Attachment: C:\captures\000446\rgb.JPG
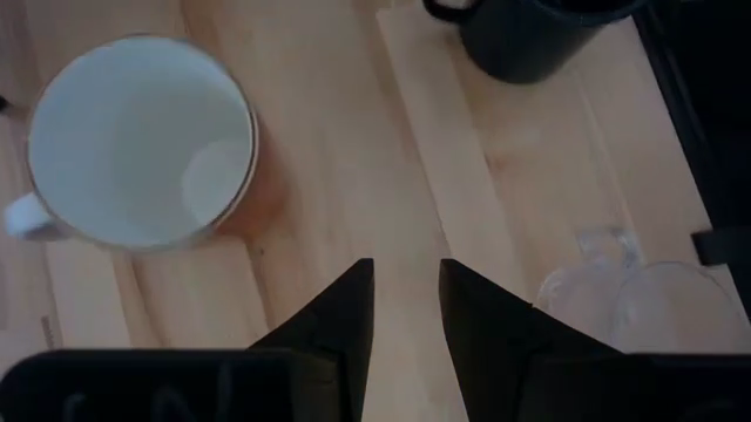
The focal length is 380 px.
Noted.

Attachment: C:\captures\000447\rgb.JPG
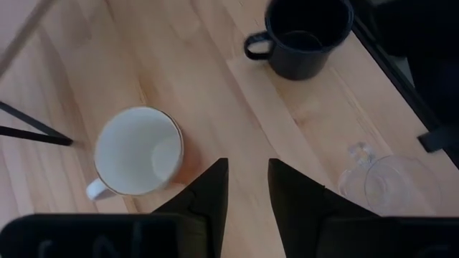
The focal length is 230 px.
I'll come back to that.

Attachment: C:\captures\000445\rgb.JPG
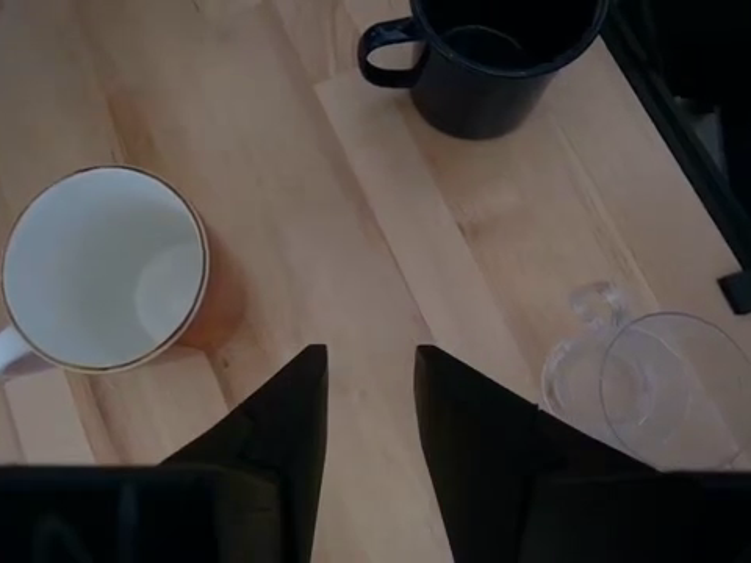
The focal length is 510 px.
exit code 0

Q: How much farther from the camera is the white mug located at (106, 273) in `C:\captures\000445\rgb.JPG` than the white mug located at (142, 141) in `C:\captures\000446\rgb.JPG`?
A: 6.4 cm
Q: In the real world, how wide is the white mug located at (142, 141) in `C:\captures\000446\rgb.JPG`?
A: 9.2 cm
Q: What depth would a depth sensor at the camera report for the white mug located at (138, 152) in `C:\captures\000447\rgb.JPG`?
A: 23.5 cm
